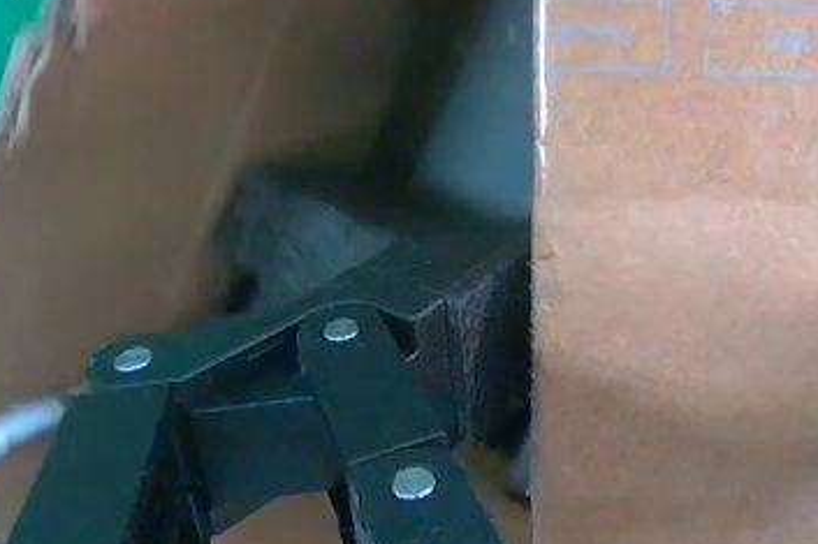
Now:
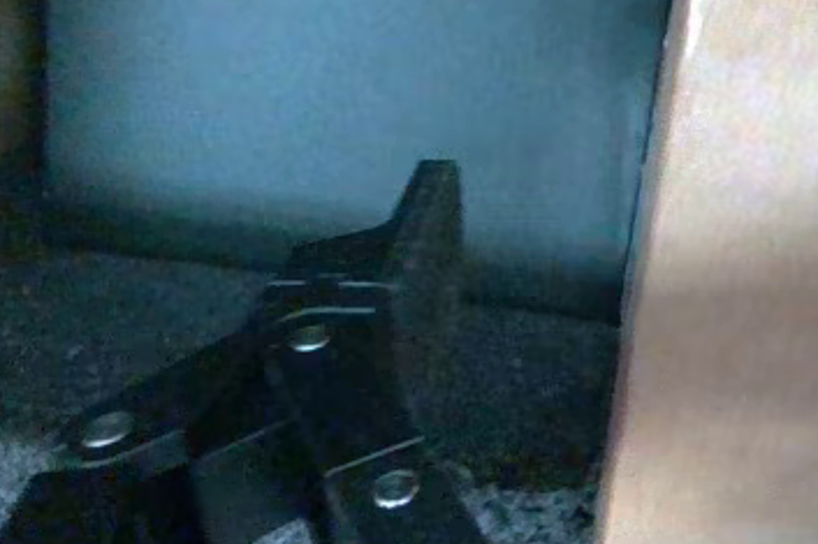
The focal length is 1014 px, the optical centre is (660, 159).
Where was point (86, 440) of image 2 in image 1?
on the gripper
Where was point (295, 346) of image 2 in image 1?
on the gripper
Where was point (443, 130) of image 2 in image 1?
hidden
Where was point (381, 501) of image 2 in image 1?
on the gripper
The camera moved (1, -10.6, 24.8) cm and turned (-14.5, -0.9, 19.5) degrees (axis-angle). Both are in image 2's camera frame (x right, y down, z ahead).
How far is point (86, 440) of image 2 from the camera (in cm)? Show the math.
In image 1: it moves with the camera, so can't triangulate
Depth by eye ≈ 9.4 cm
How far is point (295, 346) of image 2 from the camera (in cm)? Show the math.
In image 1: it moves with the camera, so can't triangulate
Depth by eye ≈ 10.7 cm
